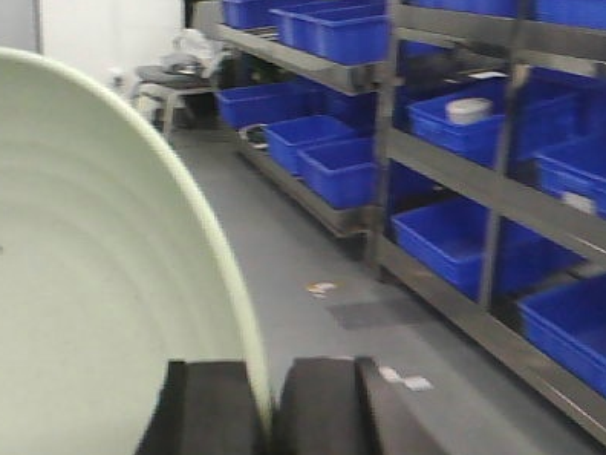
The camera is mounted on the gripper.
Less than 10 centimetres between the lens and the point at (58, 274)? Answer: no
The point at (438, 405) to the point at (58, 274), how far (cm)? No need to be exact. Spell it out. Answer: one hundred eighty-eight centimetres
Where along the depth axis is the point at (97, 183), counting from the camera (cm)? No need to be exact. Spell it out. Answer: sixteen centimetres
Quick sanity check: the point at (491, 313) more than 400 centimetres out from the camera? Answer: no
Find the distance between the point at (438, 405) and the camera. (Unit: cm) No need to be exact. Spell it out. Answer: one hundred ninety-five centimetres
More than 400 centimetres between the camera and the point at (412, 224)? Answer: no
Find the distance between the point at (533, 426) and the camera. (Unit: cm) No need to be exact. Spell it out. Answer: one hundred eighty-nine centimetres
